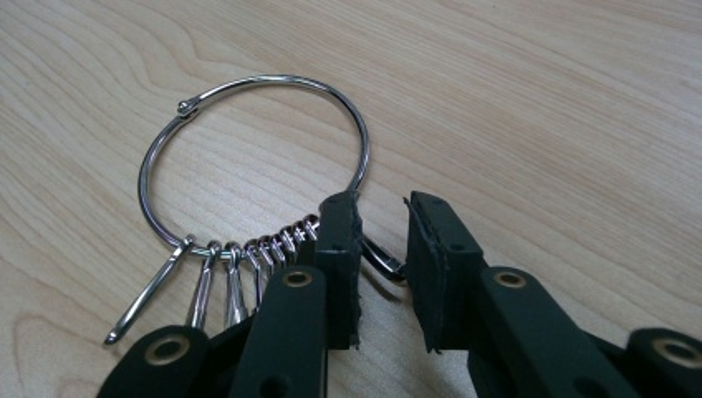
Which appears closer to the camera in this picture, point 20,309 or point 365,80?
point 20,309

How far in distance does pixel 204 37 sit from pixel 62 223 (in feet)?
0.360

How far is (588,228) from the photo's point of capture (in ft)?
0.396

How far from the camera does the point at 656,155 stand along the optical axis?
13.5 cm

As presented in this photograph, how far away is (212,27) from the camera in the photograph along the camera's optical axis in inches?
7.37

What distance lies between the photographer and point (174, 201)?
0.132 meters

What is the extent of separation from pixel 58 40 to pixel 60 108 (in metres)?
0.054

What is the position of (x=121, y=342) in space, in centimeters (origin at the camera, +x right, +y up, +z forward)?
(-6.9, -4.3, 10.8)

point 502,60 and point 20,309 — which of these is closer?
point 20,309

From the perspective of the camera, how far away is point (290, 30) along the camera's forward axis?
0.183 metres

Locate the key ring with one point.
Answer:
(249,156)

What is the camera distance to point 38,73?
0.566 ft

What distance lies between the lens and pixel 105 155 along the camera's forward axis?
0.145m

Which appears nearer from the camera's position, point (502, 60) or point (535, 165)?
point (535, 165)

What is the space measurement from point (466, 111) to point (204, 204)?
110 millimetres

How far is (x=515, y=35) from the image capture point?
175 millimetres

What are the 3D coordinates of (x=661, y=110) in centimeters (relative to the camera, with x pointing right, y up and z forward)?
(12.7, 3.6, 14.6)

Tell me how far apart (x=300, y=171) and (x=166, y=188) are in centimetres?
5.1
